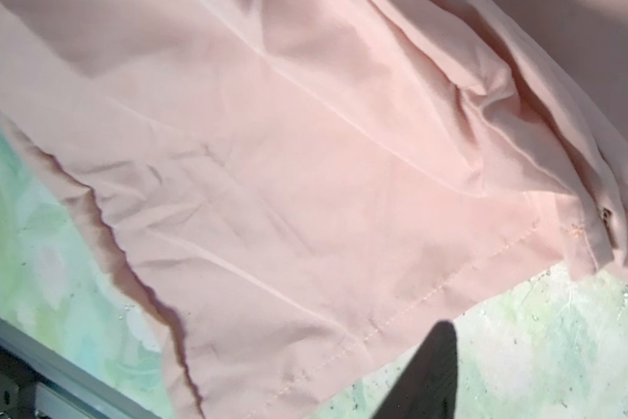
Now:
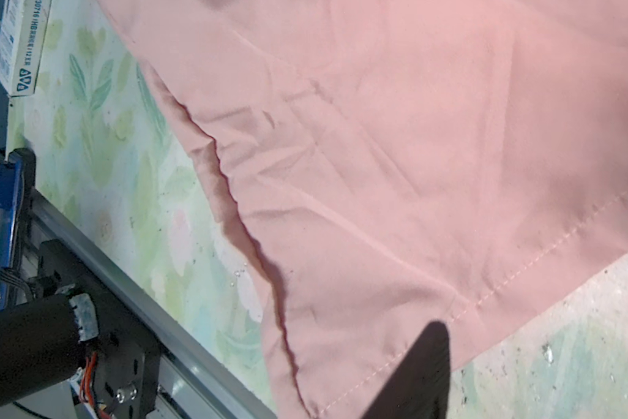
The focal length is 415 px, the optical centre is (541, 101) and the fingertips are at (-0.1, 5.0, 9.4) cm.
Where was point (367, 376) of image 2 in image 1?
[269, 399]
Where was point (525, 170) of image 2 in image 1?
[402, 239]
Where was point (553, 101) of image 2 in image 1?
[424, 188]
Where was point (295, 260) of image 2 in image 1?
[192, 303]
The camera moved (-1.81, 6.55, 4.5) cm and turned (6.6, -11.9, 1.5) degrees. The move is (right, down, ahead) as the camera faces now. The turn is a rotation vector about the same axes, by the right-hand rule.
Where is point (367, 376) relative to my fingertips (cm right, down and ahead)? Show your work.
In image 1: (269, 399)
Lens distortion: small, but non-square pixels can throw off triangulation
Depth by eye ≈ 20.8 cm
Right of the camera ≈ -8.8 cm
Down from the camera ≈ 12.9 cm
From the fingertips = (right, down, depth) - fingertips = (-8.8, 12.9, 20.8) - (-0.1, 5.0, 9.4) = (-8.7, 7.9, 11.4) cm
Is that point where the fingertips would close? no
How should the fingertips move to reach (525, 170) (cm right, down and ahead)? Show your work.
In image 1: (402, 239)
Lens distortion: small
Without the rotation = (402, 239) rotated by (-6.6, 11.9, -1.5) degrees = (493, 289)
Parallax in y = 289 - 170 = 119 px
Pixels from centre = 289 - 101 = 188 px
Depth = (focal length · move down - pixels from centre · move ahead) / parallax = (415 · 6.55 - 188 · 4.5) / 119 = (2718.25 - 846) / 119 = 1872.25 / 119 = 15.7 cm
Right of the camera ≈ -0.6 cm
Down from the camera ≈ 2.4 cm
From the fingertips = (right, down, depth) - fingertips = (-0.6, 2.4, 15.7) - (-0.1, 5.0, 9.4) = (-0.5, -2.6, 6.3) cm
Is that point where the fingertips would close? no
